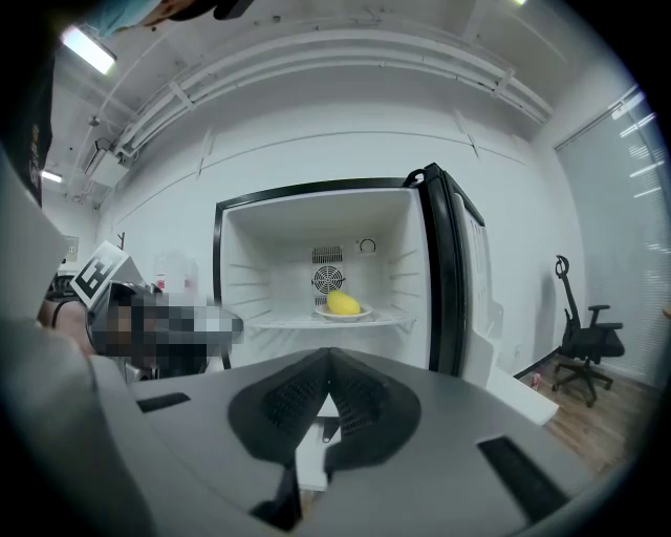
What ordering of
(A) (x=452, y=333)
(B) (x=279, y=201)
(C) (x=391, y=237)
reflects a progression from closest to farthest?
(A) (x=452, y=333)
(B) (x=279, y=201)
(C) (x=391, y=237)

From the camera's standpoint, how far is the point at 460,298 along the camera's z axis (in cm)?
18.6

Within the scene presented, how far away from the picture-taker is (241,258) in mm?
317

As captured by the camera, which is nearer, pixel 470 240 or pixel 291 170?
pixel 470 240

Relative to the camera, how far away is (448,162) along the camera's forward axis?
0.857 m

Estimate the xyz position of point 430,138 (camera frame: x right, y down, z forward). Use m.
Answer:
(0.739, -0.974, 0.883)

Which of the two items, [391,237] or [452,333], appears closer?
[452,333]

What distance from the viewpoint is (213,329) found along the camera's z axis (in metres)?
0.116

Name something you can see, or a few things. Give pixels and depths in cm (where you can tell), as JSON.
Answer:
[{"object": "fridge door", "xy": [454, 274], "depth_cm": 19.1}, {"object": "round fan grille", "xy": [329, 279], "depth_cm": 44.0}, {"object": "office chair", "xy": [583, 327]}]

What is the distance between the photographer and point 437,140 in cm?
87.8

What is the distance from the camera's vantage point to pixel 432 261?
232mm

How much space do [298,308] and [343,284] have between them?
0.151 m

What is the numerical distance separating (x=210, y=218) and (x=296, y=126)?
96.0 centimetres

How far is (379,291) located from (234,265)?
36.9 centimetres

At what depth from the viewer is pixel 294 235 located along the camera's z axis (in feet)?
1.416

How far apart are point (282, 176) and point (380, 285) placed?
0.945 m

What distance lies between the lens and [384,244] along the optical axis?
0.430m

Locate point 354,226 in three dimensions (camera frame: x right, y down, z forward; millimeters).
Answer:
(56, -104, 380)
